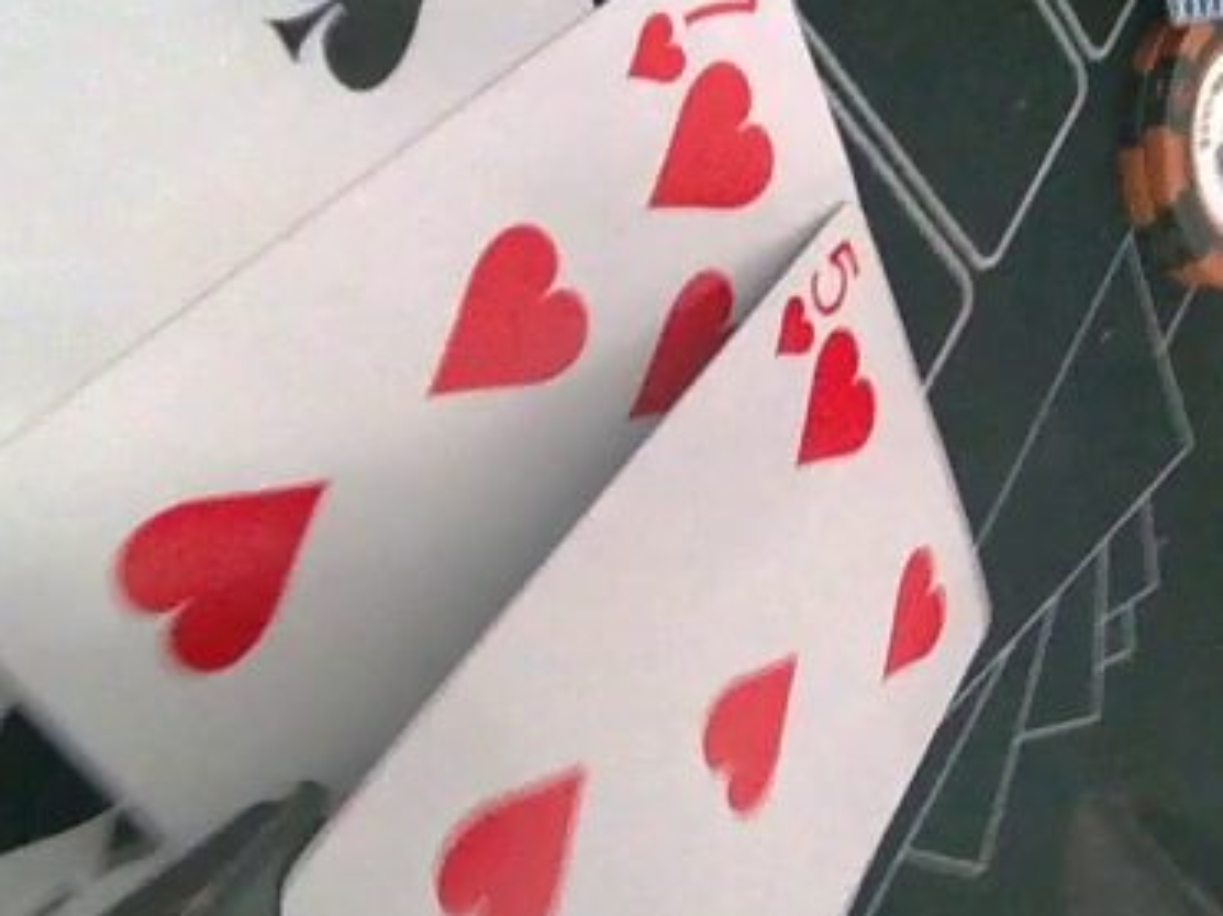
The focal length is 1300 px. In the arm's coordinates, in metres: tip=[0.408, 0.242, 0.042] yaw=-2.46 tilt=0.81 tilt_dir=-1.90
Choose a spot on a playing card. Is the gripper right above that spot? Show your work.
Playing card: at (585, 887)
Where the gripper would land: (603, 818)
Gap right in the picture ≈ -0.002 m
Gap up in the picture ≈ -0.005 m
Picture right, in the arm's axes = (cos(yaw), sin(yaw)) = (cos(-2.46), sin(-2.46)) = (-0.777, -0.630)
Picture up, in the arm's axes = (-sin(yaw), cos(yaw)) = (0.630, -0.777)
Move = gap right · picture right + gap up · picture up = -0.002 · (-0.777, -0.630) + (-0.005) · (0.630, -0.777) = (-0.002, 0.005) m
New position = tip + move = (0.408, 0.242) + (-0.002, 0.005) = (0.406, 0.247) m
Distance to move = √((-0.002)² + 0.005²) = 0.005 m
Lined up (within 0.02 m)? 0.005 < 0.02, so yes
